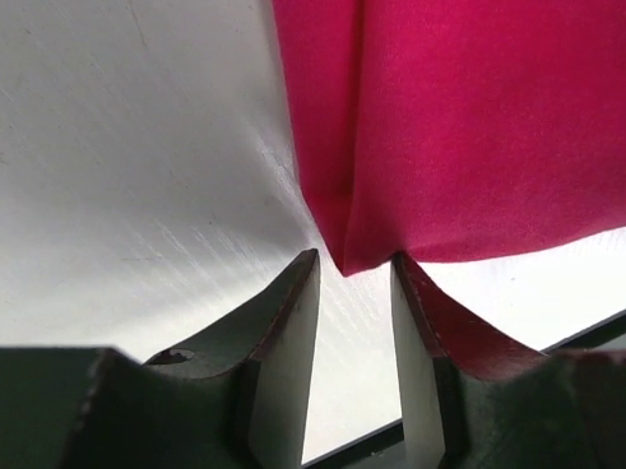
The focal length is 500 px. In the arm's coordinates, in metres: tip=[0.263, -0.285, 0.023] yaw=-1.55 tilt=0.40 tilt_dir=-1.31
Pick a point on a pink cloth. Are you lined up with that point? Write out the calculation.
Pink cloth: at (524, 70)
Where the gripper would land: (354, 260)
Offset right in the image ~ 0.043 m
Offset up in the image ~ 0.056 m
Image right, in the arm's axes = (cos(yaw), sin(yaw)) = (cos(-1.55), sin(-1.55)) = (0.021, -1.000)
Image up, in the arm's axes = (-sin(yaw), cos(yaw)) = (1.000, 0.021)
Move = offset right * image right + offset up * image up = 0.043 * (0.021, -1.000) + 0.056 * (1.000, 0.021) = (0.057, -0.042) m
Target = tip + move = (0.263, -0.285) + (0.057, -0.042) = (0.320, -0.327) m
Length of the move = sqrt(0.057**2 + (-0.042)**2) = 0.071 m
Lined up (within 0.02 m)? 0.071 >= 0.02, so no
